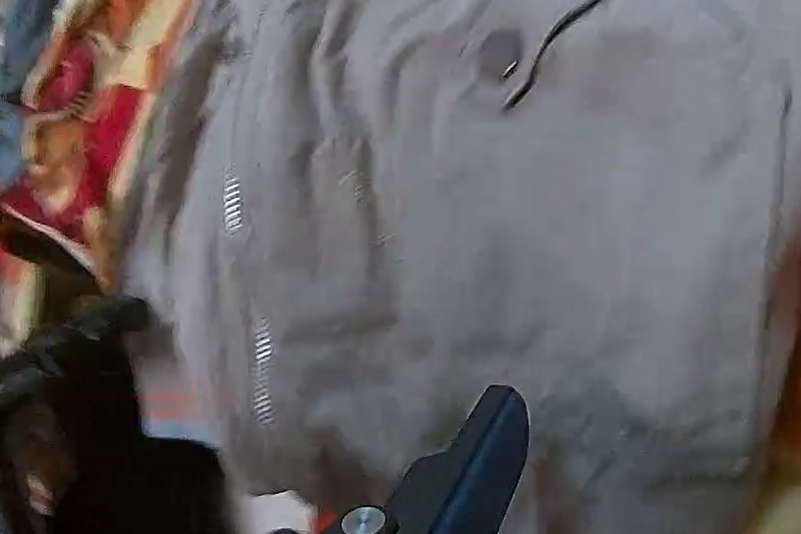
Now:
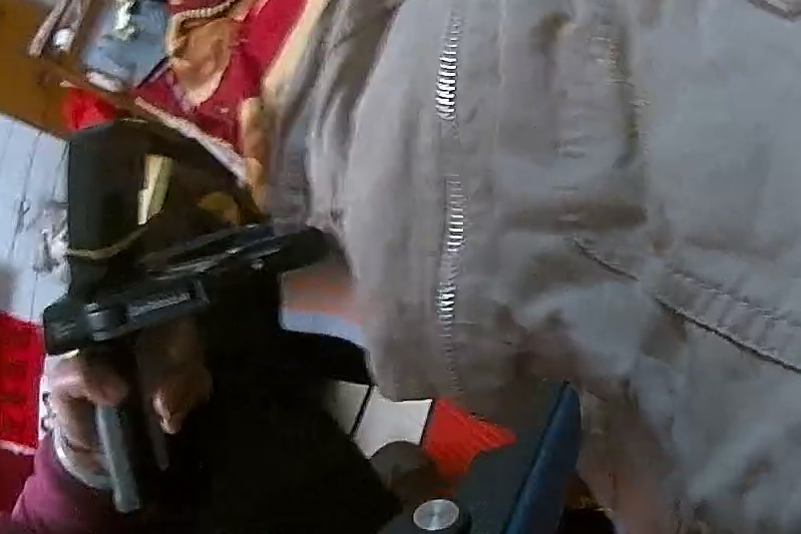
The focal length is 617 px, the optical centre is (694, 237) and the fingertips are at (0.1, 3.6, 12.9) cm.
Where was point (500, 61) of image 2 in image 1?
[265, 192]
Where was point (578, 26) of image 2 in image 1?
[326, 149]
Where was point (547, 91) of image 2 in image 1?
[307, 213]
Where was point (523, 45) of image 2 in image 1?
[282, 174]
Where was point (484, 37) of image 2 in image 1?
[253, 169]
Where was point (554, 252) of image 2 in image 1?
[328, 362]
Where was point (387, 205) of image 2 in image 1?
[207, 321]
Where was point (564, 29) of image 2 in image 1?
[314, 154]
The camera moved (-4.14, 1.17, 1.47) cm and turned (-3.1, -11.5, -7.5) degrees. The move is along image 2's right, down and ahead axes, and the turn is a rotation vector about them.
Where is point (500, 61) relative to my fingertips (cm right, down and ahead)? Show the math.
In image 1: (265, 192)
Lens distortion: too large to triangulate
Depth ≈ 17.8 cm
Right of the camera ≈ -6.0 cm
Down from the camera ≈ -5.4 cm
Offset = (right, down, depth) - fingertips = (-6.0, -5.4, 17.8) - (0.1, 3.6, 12.9) = (-6.1, -9.0, 4.9) cm
Between the fingers? no
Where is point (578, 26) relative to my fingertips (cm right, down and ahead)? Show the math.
In image 1: (326, 149)
Lens distortion: too large to triangulate
Depth ≈ 17.2 cm
Right of the camera ≈ -3.4 cm
Down from the camera ≈ -6.2 cm
Offset = (right, down, depth) - fingertips = (-3.4, -6.2, 17.2) - (0.1, 3.6, 12.9) = (-3.5, -9.8, 4.3) cm
Between the fingers? no
